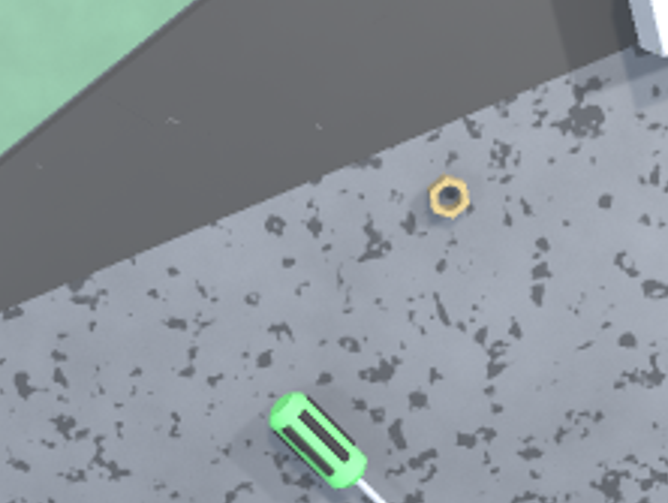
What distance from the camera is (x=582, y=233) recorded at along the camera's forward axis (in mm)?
427

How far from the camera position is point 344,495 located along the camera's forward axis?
452mm

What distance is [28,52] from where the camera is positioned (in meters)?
1.190

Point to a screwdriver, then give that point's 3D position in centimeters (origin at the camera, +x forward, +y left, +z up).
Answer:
[326,450], at (42.7, 0.3, -7.2)

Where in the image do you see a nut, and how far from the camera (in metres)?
(449, 209), 0.416 metres

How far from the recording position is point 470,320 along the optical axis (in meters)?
0.434

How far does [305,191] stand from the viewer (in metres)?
0.416

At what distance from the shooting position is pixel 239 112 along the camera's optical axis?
16.04 inches

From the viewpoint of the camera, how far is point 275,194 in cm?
41.6
